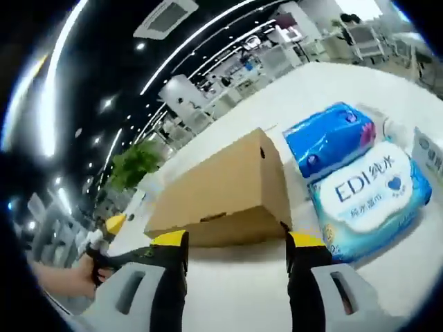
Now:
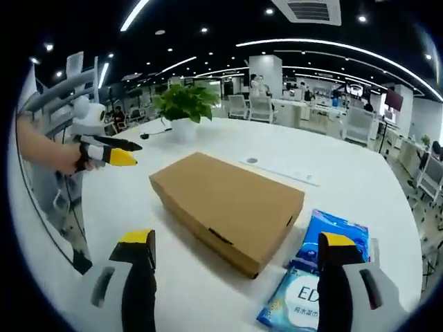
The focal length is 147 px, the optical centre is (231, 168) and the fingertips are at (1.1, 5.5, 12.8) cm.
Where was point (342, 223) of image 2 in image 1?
[315, 116]
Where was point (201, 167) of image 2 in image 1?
[175, 189]
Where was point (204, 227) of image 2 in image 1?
[198, 223]
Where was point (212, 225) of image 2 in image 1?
[202, 216]
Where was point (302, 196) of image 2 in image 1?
[260, 130]
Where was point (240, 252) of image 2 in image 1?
[237, 212]
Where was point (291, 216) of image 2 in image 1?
[260, 148]
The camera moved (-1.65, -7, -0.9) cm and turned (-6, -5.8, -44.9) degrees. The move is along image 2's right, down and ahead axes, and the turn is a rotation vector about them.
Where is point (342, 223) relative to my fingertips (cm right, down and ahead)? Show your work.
Match in image 1: (315, 116)
Lens distortion: too large to triangulate
Depth ≈ 19.1 cm
Right of the camera ≈ 19.7 cm
Down from the camera ≈ 9.6 cm
From the fingertips = (right, down, depth) - fingertips = (19.7, 9.6, 19.1) - (1.1, 5.5, 12.8) = (18.6, 4.1, 6.3) cm
Between the fingers? no
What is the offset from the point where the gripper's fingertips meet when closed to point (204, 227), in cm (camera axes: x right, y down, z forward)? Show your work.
Match in image 1: (198, 223)
Lens distortion: small
Without the rotation = (198, 223) rotated by (6, 5.8, 44.9) degrees = (190, 175)
Disparity in y = 175 - 227 = -52 px
Pixels from centre = 175 - 168 = 7 px
Depth = (focal length * move down - pixels from centre * move ahead) / disparity = (147 * (-7) - 7 * (-0.9)) / (-52) = (-1029 - (-6.3)) / (-52) = -1022.7 / (-52) = 19.7 cm
Right of the camera ≈ -3.9 cm
Down from the camera ≈ 8.4 cm
From the fingertips = (right, down, depth) - fingertips = (-3.9, 8.4, 19.7) - (1.1, 5.5, 12.8) = (-5.0, 2.9, 6.9) cm
Between the fingers? no
